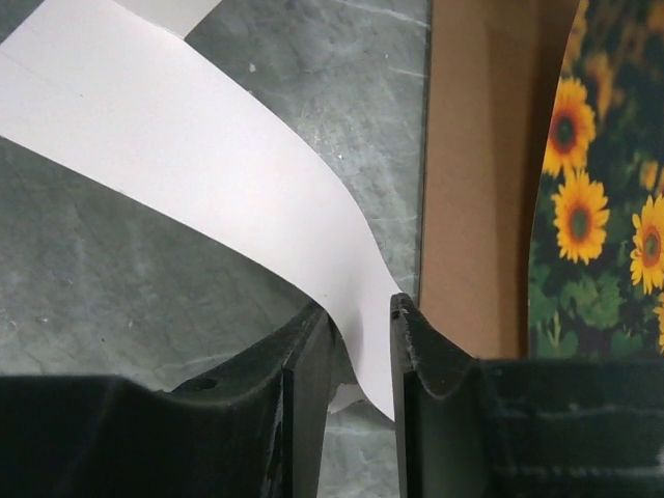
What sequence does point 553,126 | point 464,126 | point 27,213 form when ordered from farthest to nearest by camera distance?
point 464,126 > point 553,126 > point 27,213

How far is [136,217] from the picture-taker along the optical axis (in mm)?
177

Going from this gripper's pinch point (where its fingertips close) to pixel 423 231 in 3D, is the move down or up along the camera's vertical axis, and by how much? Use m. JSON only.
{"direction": "up", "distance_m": 0.026}

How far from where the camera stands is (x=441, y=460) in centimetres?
5.2

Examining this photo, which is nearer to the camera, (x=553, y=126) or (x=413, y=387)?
(x=413, y=387)

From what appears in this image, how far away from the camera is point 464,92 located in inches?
9.18

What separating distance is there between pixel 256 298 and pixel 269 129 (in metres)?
0.071

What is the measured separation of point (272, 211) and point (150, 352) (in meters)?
0.069

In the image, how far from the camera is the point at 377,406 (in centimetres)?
19.9

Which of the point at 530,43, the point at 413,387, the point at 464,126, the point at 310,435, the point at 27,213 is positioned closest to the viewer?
the point at 413,387

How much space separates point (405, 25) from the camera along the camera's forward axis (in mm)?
227

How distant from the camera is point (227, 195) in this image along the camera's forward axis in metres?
0.182

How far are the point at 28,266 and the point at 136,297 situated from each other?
0.115 feet

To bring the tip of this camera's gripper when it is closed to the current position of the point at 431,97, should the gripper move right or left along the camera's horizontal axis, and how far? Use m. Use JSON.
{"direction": "right", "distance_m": 0.040}

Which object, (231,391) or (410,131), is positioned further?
(410,131)

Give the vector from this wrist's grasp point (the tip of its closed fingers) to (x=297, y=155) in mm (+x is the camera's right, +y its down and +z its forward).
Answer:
(-25, -58, 47)

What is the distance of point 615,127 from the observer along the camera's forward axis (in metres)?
0.231

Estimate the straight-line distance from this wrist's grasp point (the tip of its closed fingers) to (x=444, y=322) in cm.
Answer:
8.2

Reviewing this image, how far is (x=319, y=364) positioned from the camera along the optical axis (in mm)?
113

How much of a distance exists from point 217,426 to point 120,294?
14.1 cm

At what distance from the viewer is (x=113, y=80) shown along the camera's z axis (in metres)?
0.176

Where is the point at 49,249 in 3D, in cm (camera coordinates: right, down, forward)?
(-9.7, 0.0, 16.7)

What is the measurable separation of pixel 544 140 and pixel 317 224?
151 millimetres

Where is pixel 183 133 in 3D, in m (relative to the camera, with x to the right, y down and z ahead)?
(-0.058, -0.045, 0.183)

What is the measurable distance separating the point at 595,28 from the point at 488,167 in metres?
0.084

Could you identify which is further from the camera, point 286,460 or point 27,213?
point 27,213

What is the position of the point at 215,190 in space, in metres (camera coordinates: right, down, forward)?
(-0.045, -0.023, 0.182)
